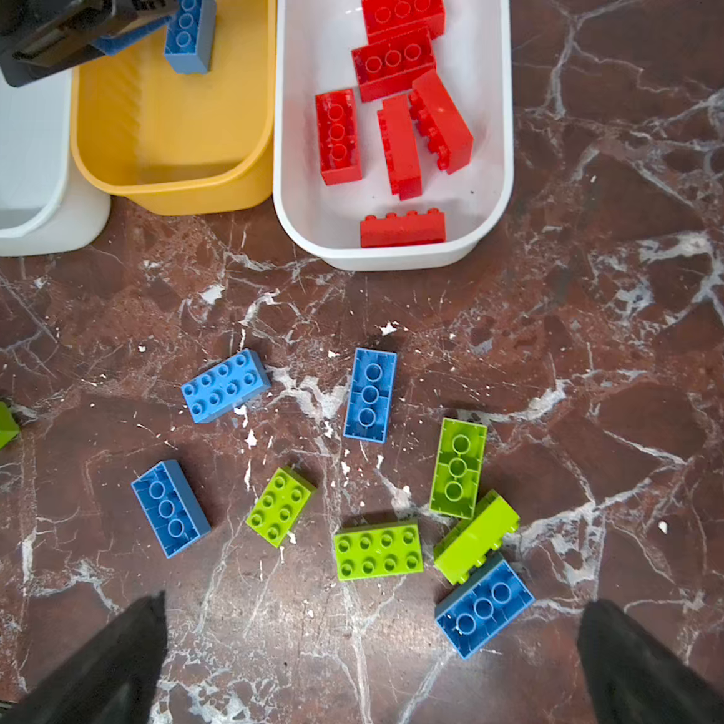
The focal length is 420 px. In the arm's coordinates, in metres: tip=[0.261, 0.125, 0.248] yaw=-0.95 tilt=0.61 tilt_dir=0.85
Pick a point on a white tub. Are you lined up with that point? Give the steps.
White tub: at (321, 27)
Spot straight below the gripper: (410, 486)
Error right in the picture ≈ -0.067 m
Error up in the picture ≈ 0.367 m
Picture right, in the arm's axes = (cos(yaw), sin(yaw)) = (cos(-0.95), sin(-0.95)) = (0.582, -0.813)
Picture up, in the arm's axes = (-sin(yaw), cos(yaw)) = (0.813, 0.582)
Move = error right * picture right + error up * picture up = -0.067 * (0.582, -0.813) + 0.367 * (0.813, 0.582) = (0.259, 0.268) m
Goal = tip + move = (0.261, 0.125) + (0.259, 0.268) = (0.520, 0.393) m
Distance to move = sqrt(0.259^2 + 0.268^2) = 0.373 m
Lined up (within 0.02 m)? 0.373 >= 0.02, so no
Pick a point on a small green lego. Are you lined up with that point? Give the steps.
Small green lego: at (288, 492)
Spot straight below the gripper: (410, 486)
Error right in the picture ≈ -0.092 m
Error up in the picture ≈ -0.002 m
Picture right, in the arm's axes = (cos(yaw), sin(yaw)) = (cos(-0.95), sin(-0.95)) = (0.582, -0.813)
Picture up, in the arm's axes = (-sin(yaw), cos(yaw)) = (0.813, 0.582)
Move = error right * picture right + error up * picture up = -0.092 * (0.582, -0.813) + (-0.002) * (0.813, 0.582) = (-0.055, 0.074) m
Goal = tip + move = (0.261, 0.125) + (-0.055, 0.074) = (0.206, 0.199) m
Distance to move = sqrt((-0.055)^2 + 0.074^2) = 0.092 m
Lined up (within 0.02 m)? 0.092 >= 0.02, so no
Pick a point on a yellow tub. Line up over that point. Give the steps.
Yellow tub: at (171, 138)
Spot straight below the gripper: (410, 486)
Error right in the picture ≈ -0.209 m
Error up in the picture ≈ 0.290 m
Picture right, in the arm's axes = (cos(yaw), sin(yaw)) = (cos(-0.95), sin(-0.95)) = (0.582, -0.813)
Picture up, in the arm's axes = (-sin(yaw), cos(yaw)) = (0.813, 0.582)
Move = error right * picture right + error up * picture up = -0.209 * (0.582, -0.813) + 0.290 * (0.813, 0.582) = (0.114, 0.339) m
Goal = tip + move = (0.261, 0.125) + (0.114, 0.339) = (0.375, 0.464) m
Distance to move = sqrt(0.114^2 + 0.339^2) = 0.358 m
Lined up before the move (within 0.02 m)? 0.358 >= 0.02, so no
